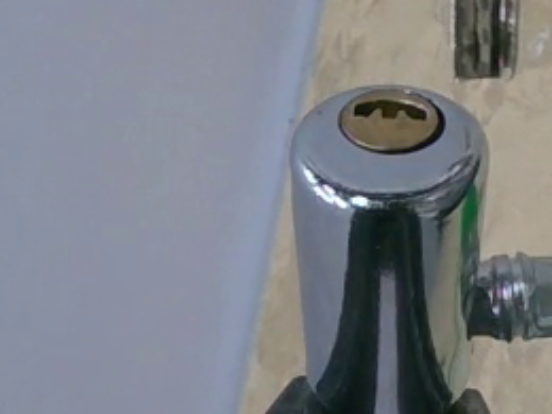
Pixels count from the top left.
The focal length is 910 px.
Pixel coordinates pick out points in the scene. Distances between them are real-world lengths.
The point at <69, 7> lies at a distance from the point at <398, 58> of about 234 millimeters.
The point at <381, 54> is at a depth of 672 millimeters.
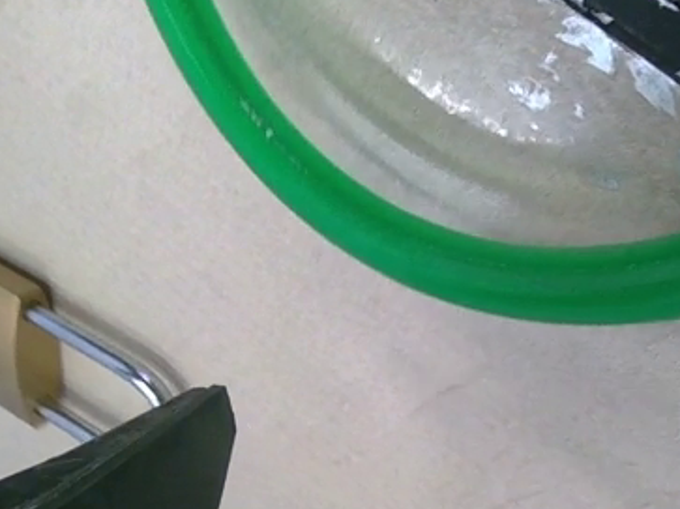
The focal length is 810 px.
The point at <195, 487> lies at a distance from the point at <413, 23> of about 97 millimeters.
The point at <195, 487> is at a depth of 137 millimeters.
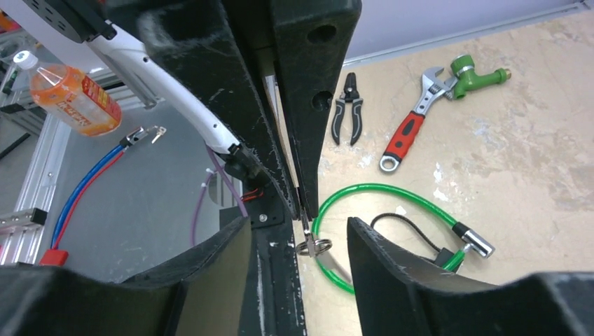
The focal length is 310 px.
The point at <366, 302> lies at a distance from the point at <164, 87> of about 351 millimeters.
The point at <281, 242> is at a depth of 506 millimeters.
